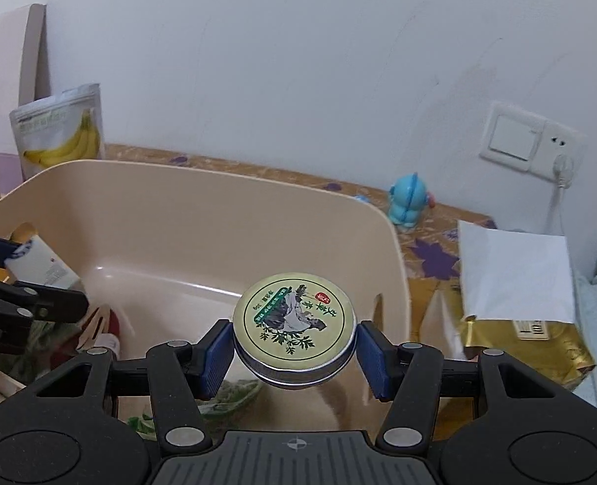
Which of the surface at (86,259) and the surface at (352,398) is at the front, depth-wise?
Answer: surface at (352,398)
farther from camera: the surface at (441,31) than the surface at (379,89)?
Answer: No.
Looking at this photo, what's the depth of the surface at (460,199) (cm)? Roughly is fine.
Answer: 54
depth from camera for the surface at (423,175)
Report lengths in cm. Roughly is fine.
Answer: 53
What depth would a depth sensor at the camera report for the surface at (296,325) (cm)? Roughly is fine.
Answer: 13
